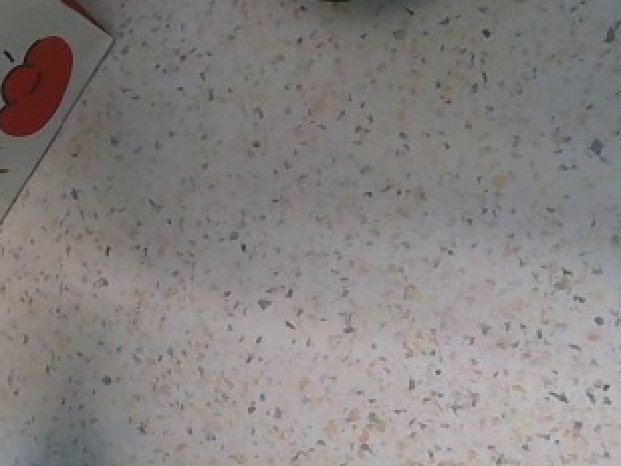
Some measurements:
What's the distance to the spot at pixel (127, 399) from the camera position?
0.274 m
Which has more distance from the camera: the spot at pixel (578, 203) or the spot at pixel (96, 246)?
the spot at pixel (96, 246)
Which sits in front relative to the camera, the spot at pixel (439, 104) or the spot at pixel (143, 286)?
the spot at pixel (439, 104)
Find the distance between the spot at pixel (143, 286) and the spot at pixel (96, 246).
0.028 m
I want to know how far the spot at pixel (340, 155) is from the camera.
0.253 m
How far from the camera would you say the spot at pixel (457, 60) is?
0.241 m
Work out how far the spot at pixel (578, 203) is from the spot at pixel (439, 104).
0.052 m
